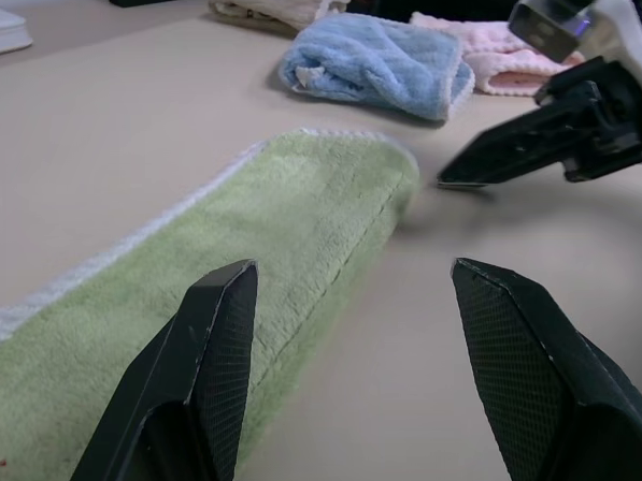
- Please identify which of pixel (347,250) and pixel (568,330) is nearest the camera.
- pixel (568,330)
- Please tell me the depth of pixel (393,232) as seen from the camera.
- 0.233 meters
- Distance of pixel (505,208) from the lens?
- 0.256 meters
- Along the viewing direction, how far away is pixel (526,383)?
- 0.070 meters
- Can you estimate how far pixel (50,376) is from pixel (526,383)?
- 0.156 meters
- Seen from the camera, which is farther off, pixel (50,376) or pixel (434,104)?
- pixel (434,104)
